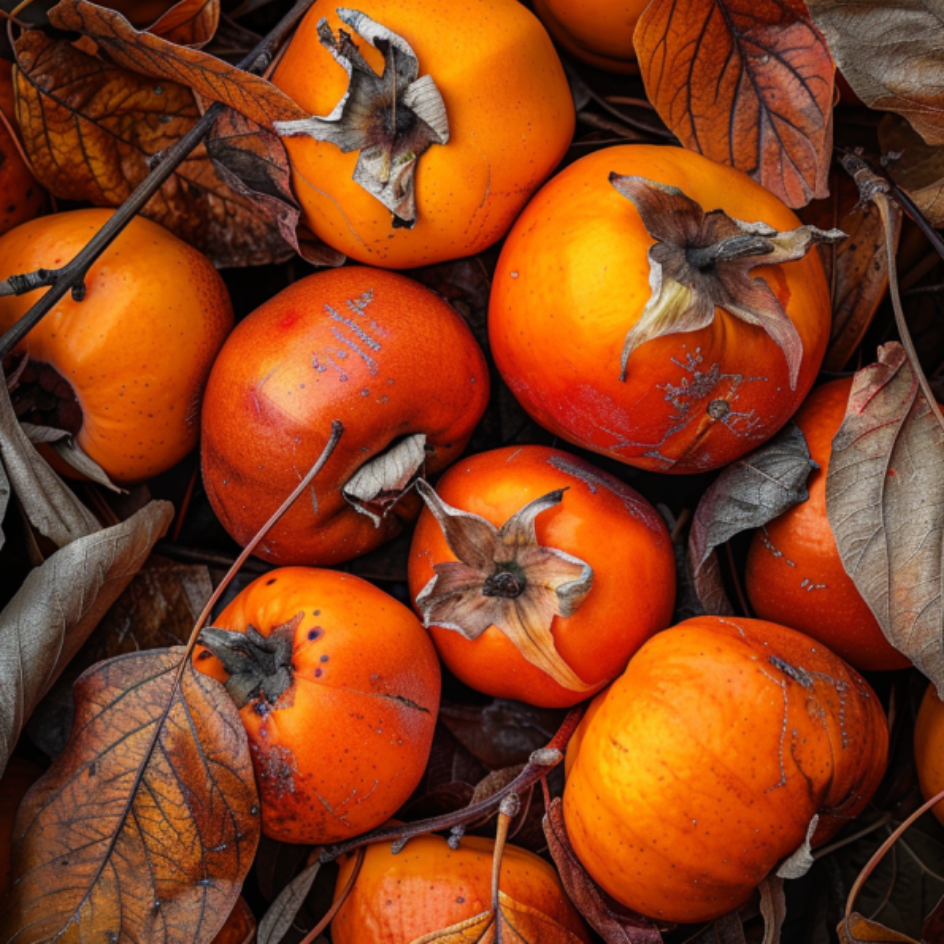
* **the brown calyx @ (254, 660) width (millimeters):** 22
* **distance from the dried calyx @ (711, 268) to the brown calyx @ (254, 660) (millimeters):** 133
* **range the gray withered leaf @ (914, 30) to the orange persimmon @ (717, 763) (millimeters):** 159
